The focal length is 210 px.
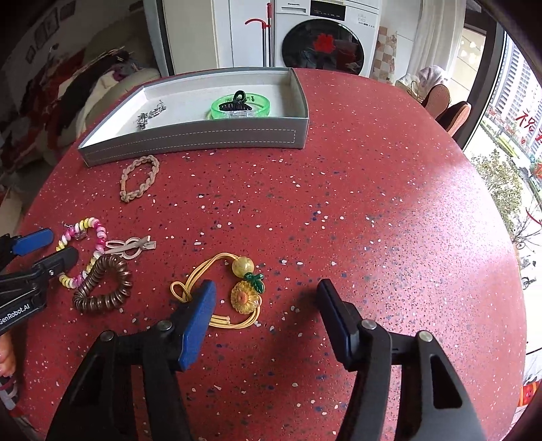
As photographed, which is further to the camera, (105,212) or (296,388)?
(105,212)

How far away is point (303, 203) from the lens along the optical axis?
160mm

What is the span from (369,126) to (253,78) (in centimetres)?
21.0

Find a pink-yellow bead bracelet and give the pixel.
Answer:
(85, 248)

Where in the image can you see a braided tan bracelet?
(139,178)

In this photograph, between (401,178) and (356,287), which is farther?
(401,178)

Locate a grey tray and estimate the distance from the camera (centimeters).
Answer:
(190,137), 18.3 centimeters

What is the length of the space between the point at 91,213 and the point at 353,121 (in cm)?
33.7

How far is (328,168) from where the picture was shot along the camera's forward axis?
182mm

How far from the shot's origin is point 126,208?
16.1 cm

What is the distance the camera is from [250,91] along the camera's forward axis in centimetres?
28.0

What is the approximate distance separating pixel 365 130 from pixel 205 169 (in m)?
0.205

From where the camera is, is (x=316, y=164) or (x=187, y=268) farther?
(x=316, y=164)

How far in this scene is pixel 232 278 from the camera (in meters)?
0.129

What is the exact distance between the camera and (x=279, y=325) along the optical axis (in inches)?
4.47

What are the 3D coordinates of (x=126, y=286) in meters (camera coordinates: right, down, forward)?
(-0.094, 0.037, 0.115)

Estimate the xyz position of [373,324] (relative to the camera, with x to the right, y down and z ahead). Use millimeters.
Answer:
(44, 38, 72)

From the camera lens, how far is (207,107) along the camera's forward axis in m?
0.249

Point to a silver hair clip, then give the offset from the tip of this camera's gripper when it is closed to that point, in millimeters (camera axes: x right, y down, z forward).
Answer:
[130,248], offset (-104, -24, 7)

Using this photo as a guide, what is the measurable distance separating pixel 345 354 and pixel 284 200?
12.1 cm

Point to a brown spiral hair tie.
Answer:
(103,285)

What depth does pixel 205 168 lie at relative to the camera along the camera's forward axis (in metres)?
0.183

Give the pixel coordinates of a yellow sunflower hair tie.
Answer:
(237,292)
